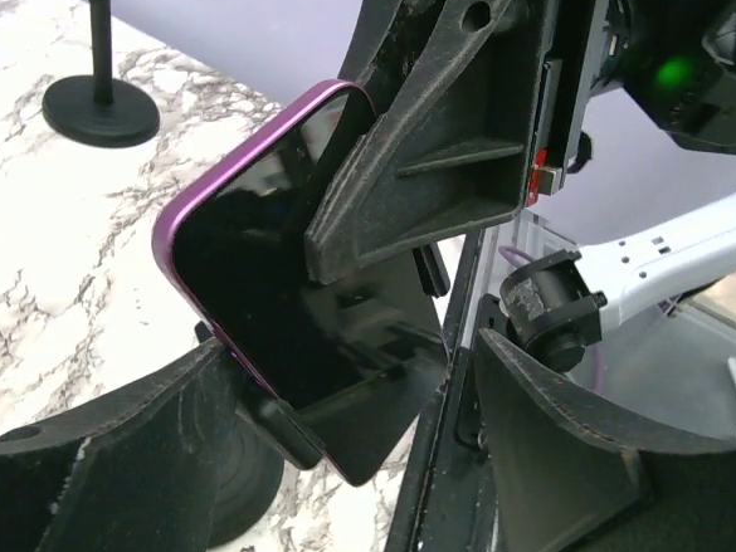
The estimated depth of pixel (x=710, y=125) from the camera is 21.9 cm.
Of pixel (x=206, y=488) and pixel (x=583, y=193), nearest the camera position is pixel (x=206, y=488).
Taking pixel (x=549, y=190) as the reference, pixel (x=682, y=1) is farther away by 3.0 cm.
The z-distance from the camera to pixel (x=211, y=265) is 11.2 cm.
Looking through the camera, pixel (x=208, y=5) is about 66.5 cm away.
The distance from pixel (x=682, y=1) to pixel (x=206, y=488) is 24.9 cm.
